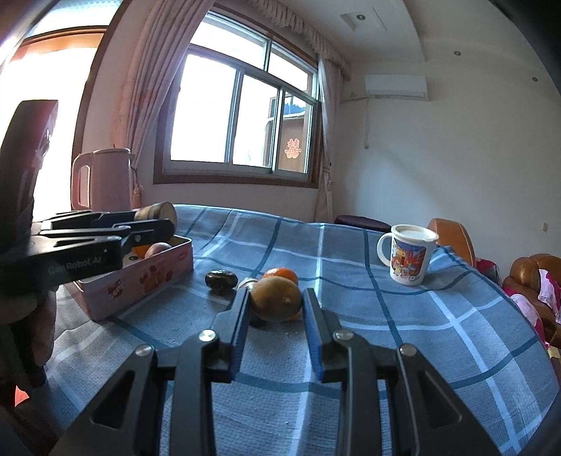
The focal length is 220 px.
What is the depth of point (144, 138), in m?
0.931
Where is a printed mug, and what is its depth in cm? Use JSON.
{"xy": [413, 244], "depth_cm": 31.3}
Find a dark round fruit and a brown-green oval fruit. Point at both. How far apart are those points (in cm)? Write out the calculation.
Dark round fruit: pixel (221, 281), depth: about 26.9 cm
Brown-green oval fruit: pixel (277, 298), depth: about 10.8 cm
Gap in the image plane: about 7.4 cm
Depth gap = 26.9 - 10.8 = 16.1 cm
Total distance = sqrt(gap in the image plane^2 + depth gap^2) = sqrt(7.4^2 + 16.1^2) = 17.7 cm
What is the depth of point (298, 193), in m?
2.281
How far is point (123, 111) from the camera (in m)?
0.795
